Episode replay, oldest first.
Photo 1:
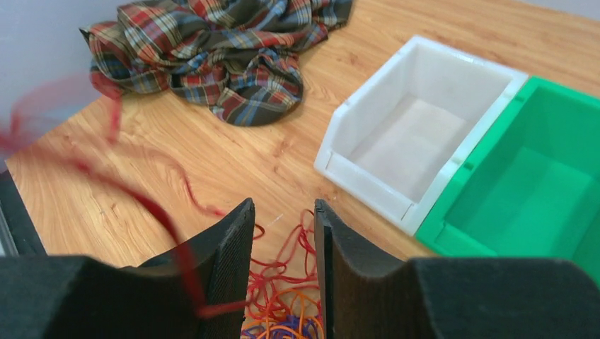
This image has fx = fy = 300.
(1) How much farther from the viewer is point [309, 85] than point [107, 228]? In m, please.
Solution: 0.072
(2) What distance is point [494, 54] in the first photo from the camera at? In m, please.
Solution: 0.407
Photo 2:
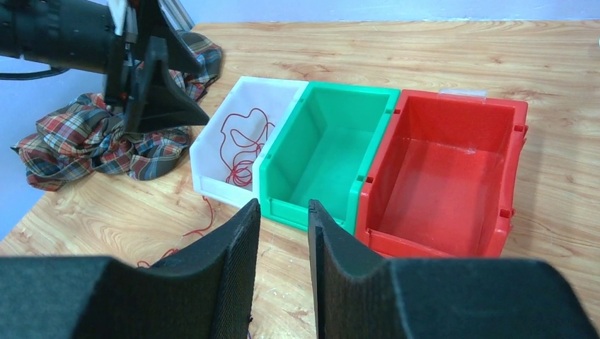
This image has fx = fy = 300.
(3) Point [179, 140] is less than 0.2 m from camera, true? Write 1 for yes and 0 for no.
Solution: 0
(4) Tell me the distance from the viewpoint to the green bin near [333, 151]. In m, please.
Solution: 0.424
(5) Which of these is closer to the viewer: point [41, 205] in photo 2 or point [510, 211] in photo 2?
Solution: point [510, 211] in photo 2
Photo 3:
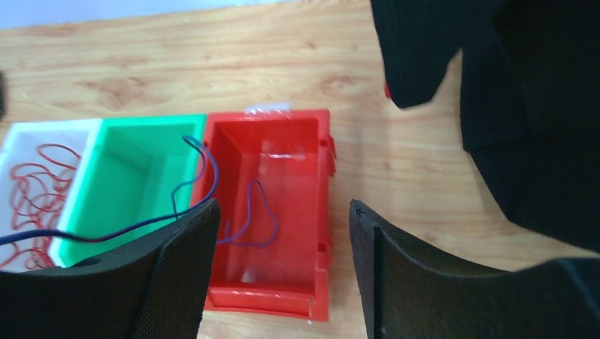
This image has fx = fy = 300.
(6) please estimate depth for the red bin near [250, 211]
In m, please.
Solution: 0.333
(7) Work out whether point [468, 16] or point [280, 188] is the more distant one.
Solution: point [280, 188]
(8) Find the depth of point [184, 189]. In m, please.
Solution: 0.272
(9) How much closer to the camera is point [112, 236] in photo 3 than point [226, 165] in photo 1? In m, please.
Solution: 0.061
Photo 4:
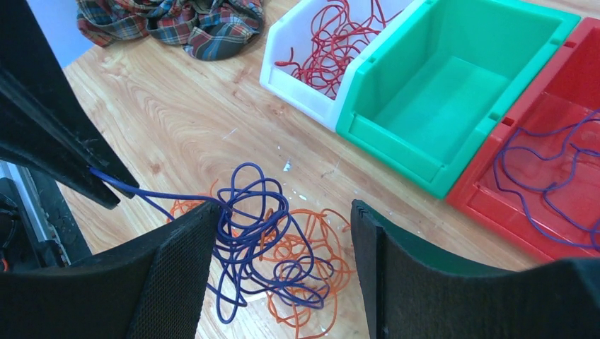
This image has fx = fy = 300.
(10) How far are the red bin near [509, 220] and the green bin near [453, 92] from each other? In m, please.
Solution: 0.161
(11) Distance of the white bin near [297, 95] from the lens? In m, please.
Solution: 0.334
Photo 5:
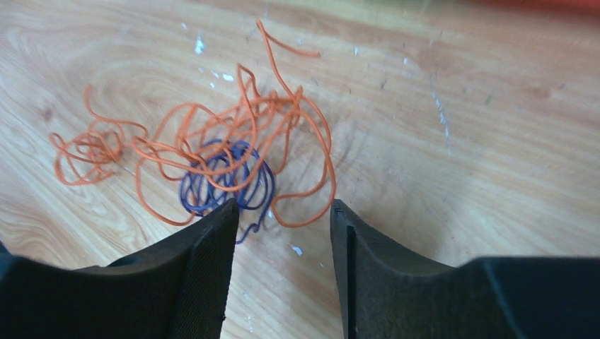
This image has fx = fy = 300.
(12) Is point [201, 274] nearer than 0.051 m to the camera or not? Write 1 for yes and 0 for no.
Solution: 0
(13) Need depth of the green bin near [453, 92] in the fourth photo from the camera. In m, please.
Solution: 0.330
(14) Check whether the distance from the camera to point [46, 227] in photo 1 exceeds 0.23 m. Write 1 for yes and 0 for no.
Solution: 1
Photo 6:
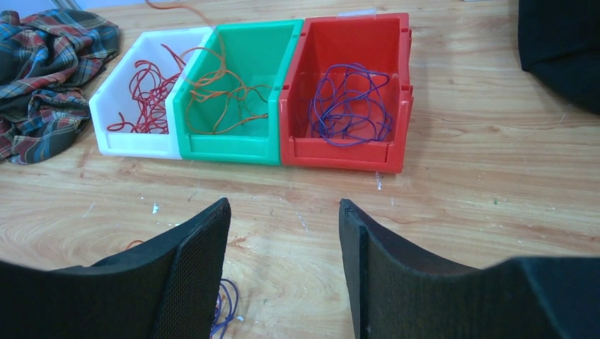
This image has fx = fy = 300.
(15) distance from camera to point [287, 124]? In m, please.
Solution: 0.299
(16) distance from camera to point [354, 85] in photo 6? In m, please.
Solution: 0.395
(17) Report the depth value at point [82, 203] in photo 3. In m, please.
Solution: 0.287
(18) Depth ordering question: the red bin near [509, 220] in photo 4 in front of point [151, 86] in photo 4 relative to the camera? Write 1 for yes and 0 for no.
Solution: 1
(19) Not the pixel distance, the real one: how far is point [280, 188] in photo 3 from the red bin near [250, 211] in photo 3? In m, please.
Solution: 0.041
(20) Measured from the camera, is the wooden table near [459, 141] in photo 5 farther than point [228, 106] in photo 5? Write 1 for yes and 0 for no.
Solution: 0
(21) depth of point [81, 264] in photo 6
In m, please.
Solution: 0.330
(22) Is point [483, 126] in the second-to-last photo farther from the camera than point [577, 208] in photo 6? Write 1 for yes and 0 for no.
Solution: 0
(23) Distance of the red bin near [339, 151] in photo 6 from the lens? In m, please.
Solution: 0.295
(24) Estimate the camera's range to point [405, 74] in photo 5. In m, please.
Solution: 0.165
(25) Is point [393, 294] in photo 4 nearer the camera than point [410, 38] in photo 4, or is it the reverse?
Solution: point [393, 294] in photo 4
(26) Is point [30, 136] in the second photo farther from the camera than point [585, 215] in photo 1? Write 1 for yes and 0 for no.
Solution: 1
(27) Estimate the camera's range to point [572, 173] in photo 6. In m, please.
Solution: 0.278
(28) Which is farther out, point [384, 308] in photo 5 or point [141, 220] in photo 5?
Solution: point [141, 220] in photo 5
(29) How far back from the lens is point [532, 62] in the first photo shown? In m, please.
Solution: 0.388
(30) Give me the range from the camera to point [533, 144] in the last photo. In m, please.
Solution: 0.301
